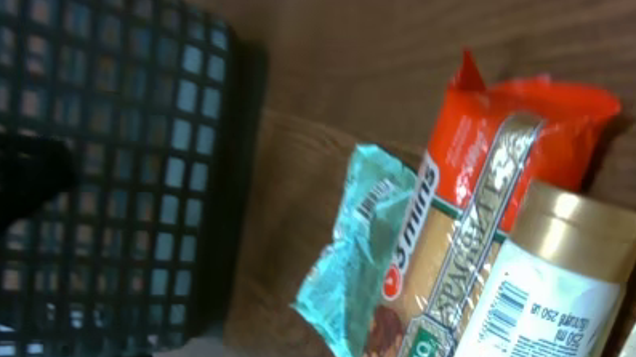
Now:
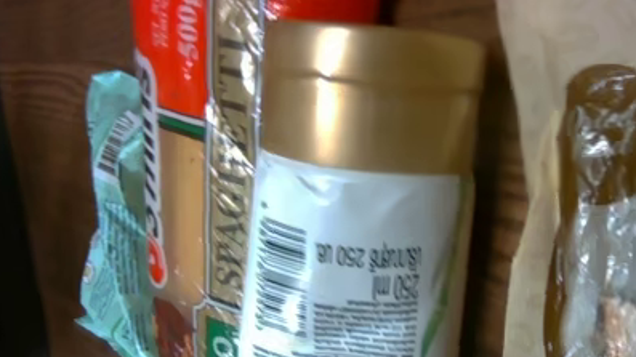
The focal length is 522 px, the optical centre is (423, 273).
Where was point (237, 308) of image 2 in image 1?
[445, 326]
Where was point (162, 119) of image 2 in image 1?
[434, 202]
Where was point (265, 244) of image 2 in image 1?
[500, 295]
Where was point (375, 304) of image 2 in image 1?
[554, 345]
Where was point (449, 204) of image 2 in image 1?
[610, 299]
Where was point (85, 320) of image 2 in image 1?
[299, 306]
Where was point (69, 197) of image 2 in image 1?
[294, 215]
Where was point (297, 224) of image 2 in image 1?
[524, 290]
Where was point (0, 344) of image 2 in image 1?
[198, 307]
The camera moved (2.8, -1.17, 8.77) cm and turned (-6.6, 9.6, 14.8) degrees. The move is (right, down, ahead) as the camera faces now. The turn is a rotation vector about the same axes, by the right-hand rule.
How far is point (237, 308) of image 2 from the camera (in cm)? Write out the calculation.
Same point in image 1: (445, 326)
Lens distortion: small
With the camera's turn undone = (445, 326) rotated by (6.6, -9.6, -14.8) degrees = (363, 270)
Parallax in x = 363 − 237 = 126 px
Pixels from centre = 363 − 423 = -60 px
Depth = (focal length × move right − pixels from centre × move ahead) ÷ parallax = (522 × 2.8 − (-60) × 8.77) ÷ 126 = (1461.6 − (-526.2)) ÷ 126 = 1987.8 ÷ 126 = 15.8 cm
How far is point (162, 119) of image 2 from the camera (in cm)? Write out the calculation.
Same point in image 1: (434, 202)
Lens distortion: small
With the camera's turn undone = (434, 202) rotated by (6.6, -9.6, -14.8) degrees = (319, 150)
Parallax in x = 319 − 162 = 157 px
Pixels from centre = 319 − 423 = -104 px
Depth = (focal length × move right − pixels from centre × move ahead) ÷ parallax = (522 × 2.8 − (-104) × 8.77) ÷ 157 = (1461.6 − (-912.08)) ÷ 157 = 2373.68 ÷ 157 = 15.1 cm
